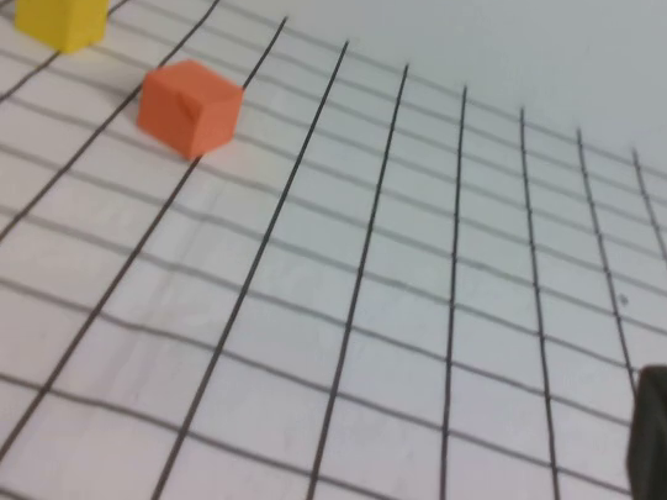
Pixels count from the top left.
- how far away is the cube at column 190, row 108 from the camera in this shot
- Estimated at 31.5 cm.
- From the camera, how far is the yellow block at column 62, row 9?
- 34.2 cm or so.
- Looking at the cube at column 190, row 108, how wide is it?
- Close to 4.5 cm.
